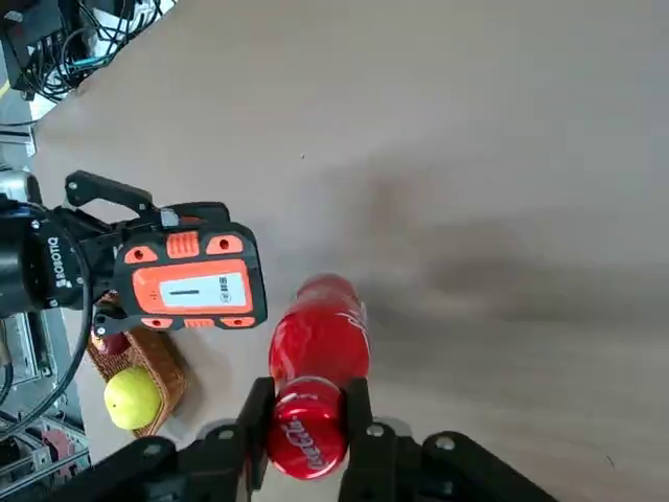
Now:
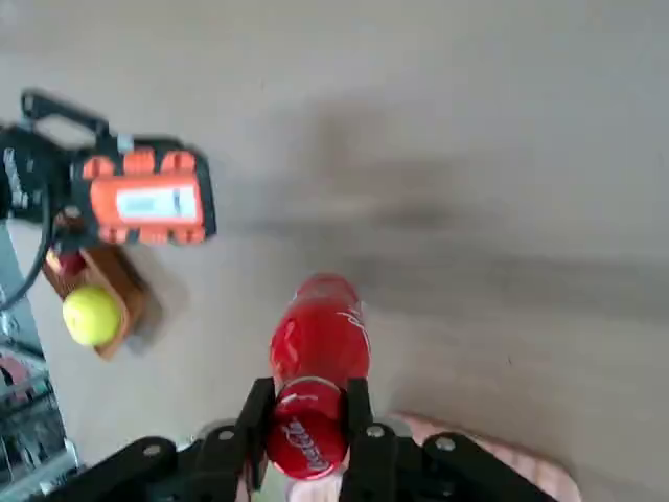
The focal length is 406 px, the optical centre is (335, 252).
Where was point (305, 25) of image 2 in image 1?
[345, 99]
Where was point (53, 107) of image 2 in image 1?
[97, 192]
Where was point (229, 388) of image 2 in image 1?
[273, 480]
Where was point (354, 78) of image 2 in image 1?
[399, 146]
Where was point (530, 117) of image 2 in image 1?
[604, 174]
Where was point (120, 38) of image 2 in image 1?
[167, 125]
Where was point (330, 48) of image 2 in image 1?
[372, 119]
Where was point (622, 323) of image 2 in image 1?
out of view
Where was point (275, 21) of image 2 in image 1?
[314, 97]
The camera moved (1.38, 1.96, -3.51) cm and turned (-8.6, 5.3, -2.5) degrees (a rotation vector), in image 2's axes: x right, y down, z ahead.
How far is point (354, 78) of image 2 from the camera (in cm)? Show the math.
Same point in image 1: (399, 146)
Lens distortion: small
Corrected for the turn = (399, 146) rotated by (8.6, -5.3, 2.5) degrees = (369, 82)
Disparity in x = 369 - 354 = 15 px
Pixels from centre = 369 - 335 = 34 px
Depth = (focal length · move right - pixels from centre · move ahead) / disparity = (406 · 1.38 - 34 · (-3.51)) / 15 = (560.28 - (-119.34)) / 15 = 679.62 / 15 = 45.3 cm
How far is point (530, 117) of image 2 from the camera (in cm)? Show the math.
Same point in image 1: (604, 174)
Lens distortion: small
Corrected for the turn = (604, 174) rotated by (8.6, -5.3, 2.5) degrees = (566, 126)
Disparity in x = 566 - 530 = 36 px
Pixels from centre = 566 - 335 = 231 px
Depth = (focal length · move right - pixels from centre · move ahead) / disparity = (406 · 1.38 - 231 · (-3.51)) / 36 = (560.28 - (-810.81)) / 36 = 1371.09 / 36 = 38.1 cm
